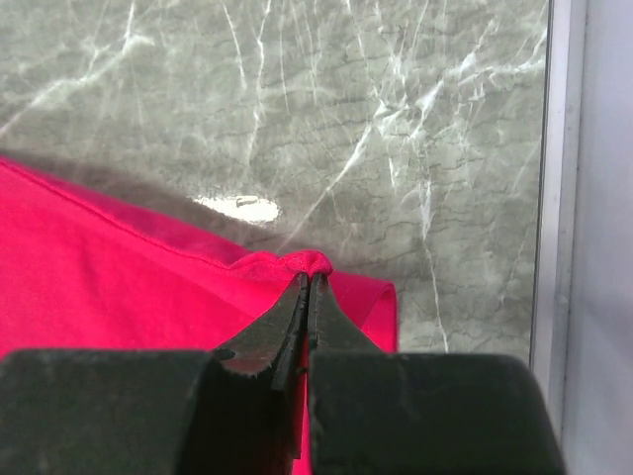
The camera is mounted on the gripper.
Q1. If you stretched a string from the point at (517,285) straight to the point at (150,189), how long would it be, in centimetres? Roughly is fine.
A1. They're about 23 centimetres apart.

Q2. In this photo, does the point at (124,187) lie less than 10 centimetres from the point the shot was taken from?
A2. No.

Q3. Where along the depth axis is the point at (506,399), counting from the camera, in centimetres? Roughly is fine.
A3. About 3 centimetres.

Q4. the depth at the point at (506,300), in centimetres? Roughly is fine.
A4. 21 centimetres or so.

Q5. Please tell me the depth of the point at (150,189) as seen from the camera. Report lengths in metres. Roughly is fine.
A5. Estimated at 0.25 metres.

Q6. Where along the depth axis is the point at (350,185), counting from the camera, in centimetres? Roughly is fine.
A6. 23 centimetres or so.

